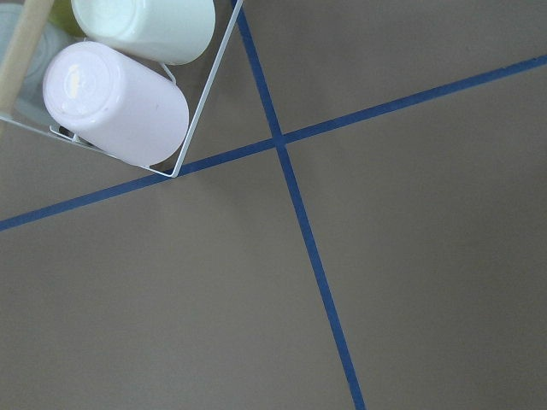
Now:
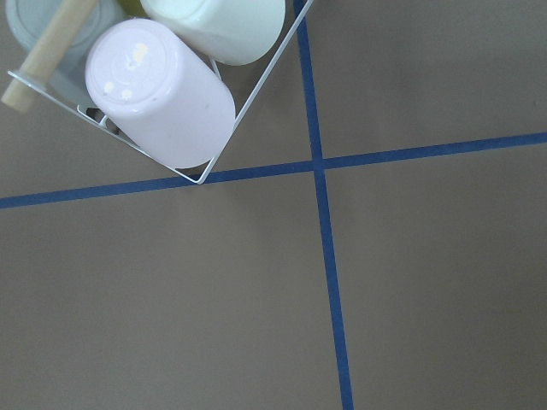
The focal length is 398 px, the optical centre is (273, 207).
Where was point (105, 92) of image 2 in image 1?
[63, 111]
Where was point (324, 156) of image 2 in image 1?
[283, 132]
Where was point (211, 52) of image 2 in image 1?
[156, 58]
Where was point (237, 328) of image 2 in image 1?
[231, 301]
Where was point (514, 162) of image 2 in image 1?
[456, 107]
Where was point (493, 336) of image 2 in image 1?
[462, 268]
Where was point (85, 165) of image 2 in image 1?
[68, 179]
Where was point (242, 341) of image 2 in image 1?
[238, 311]
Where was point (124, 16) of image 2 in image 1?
[69, 41]
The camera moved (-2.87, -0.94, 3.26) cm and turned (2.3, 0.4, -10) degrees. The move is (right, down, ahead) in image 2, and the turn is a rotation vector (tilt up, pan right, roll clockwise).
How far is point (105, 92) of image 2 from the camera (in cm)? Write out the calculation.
In image 1: (63, 111)
Lens distortion: small
Corrected for the turn = (63, 111) rotated by (-2.3, -0.4, 10) degrees = (80, 93)
Shift in x = 80 - 105 = -25 px
Pixels from centre = 80 - 273 = -193 px
Depth = (focal length * move right - pixels from centre * move ahead) / shift = (398 * (-2.87) - (-193) * 3.26) / (-25) = (-1142.26 - (-629.18)) / (-25) = -513.08 / (-25) = 20.5 cm
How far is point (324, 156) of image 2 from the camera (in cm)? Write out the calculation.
In image 1: (283, 132)
Lens distortion: small
Corrected for the turn = (283, 132) rotated by (-2.3, -0.4, 10) degrees = (292, 151)
Shift in x = 292 - 324 = -32 px
Pixels from centre = 292 - 273 = 19 px
Depth = (focal length * move right - pixels from centre * move ahead) / shift = (398 * (-2.87) - 19 * 3.26) / (-32) = (-1142.26 - 61.94) / (-32) = -1204.2 / (-32) = 37.6 cm
